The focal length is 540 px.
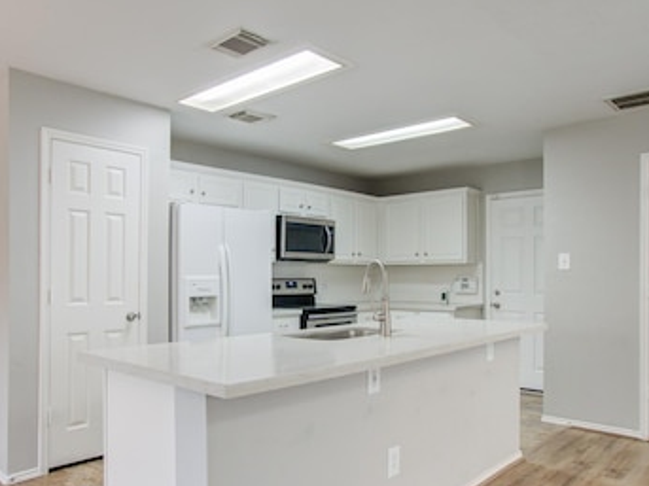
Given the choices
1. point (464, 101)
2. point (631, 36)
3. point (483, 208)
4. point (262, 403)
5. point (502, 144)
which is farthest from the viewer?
point (483, 208)

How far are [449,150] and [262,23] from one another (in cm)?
306

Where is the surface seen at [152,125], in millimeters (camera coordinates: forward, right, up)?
(3769, -1211, 809)

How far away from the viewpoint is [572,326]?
14.0 feet

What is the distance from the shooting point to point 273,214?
4897 mm

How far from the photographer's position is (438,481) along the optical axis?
2604 millimetres

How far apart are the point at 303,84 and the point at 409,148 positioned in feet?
6.57

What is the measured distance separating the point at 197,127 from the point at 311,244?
1.54m

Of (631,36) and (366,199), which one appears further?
(366,199)

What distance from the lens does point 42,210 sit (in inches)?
124

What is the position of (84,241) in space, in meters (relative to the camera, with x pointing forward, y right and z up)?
(3.33, -1.52, 0.01)

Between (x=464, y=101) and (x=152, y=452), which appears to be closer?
(x=152, y=452)

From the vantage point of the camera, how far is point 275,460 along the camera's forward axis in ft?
5.84

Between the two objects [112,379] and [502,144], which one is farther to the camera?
[502,144]

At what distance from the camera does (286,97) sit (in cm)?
365

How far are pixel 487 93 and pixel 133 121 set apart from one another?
2.36 m

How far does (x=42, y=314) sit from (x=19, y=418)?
61cm

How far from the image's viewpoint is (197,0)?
2391 millimetres

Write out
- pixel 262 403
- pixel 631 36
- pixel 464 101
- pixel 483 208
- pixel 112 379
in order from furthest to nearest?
pixel 483 208, pixel 464 101, pixel 631 36, pixel 112 379, pixel 262 403

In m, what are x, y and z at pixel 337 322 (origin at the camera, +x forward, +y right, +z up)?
(5.42, 0.12, -0.82)

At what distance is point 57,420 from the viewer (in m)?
3.14

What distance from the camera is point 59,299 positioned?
3191 mm

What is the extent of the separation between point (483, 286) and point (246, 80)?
366 cm
